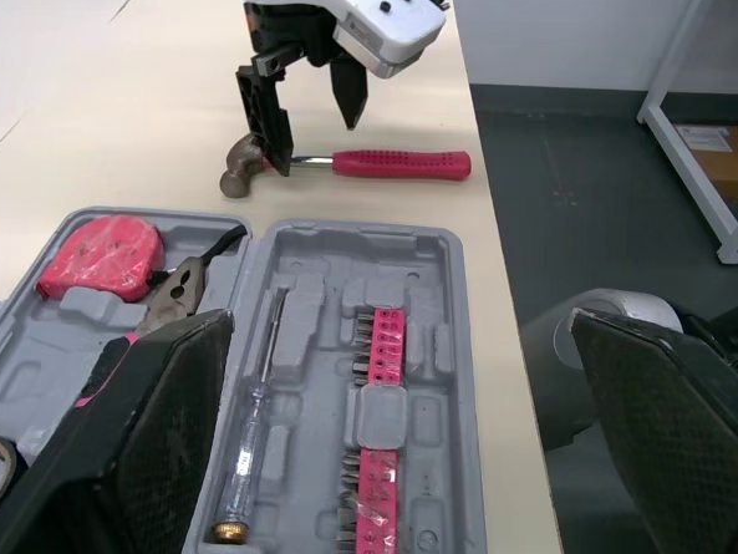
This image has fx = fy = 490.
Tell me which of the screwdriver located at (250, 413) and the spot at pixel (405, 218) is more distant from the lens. the spot at pixel (405, 218)
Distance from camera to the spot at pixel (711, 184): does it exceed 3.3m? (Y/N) N
